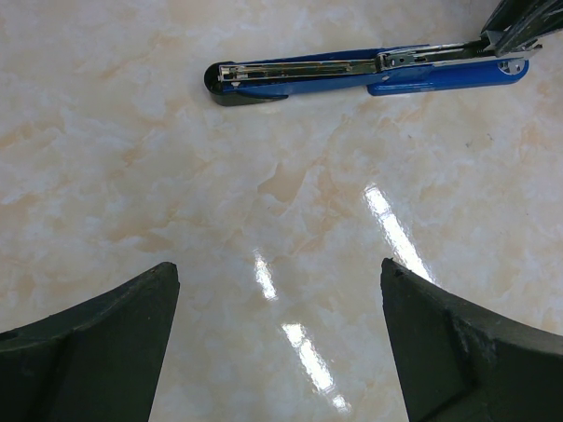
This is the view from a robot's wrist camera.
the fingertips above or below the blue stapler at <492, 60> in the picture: Below.
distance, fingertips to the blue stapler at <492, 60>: 29 centimetres.
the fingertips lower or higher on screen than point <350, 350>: Higher.
